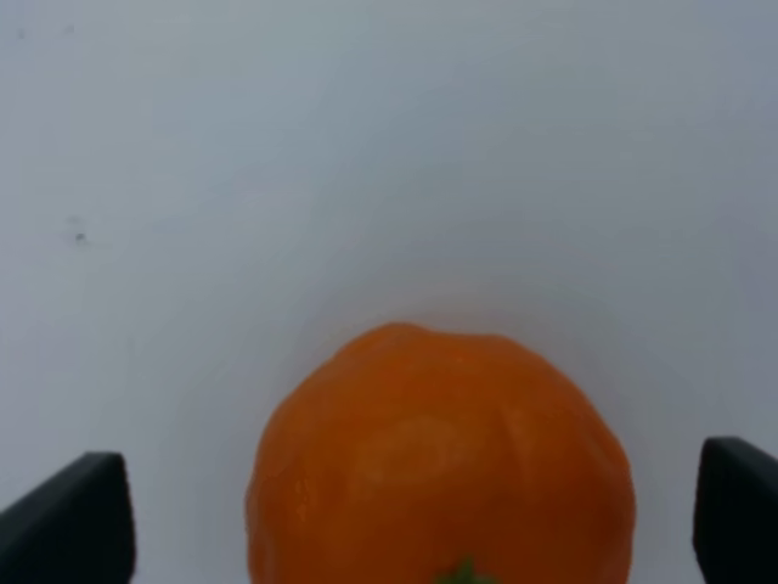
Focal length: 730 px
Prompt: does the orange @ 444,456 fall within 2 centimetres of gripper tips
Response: yes

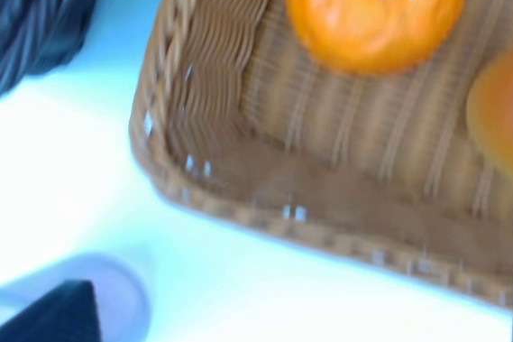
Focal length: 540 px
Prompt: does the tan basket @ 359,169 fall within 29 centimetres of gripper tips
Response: yes

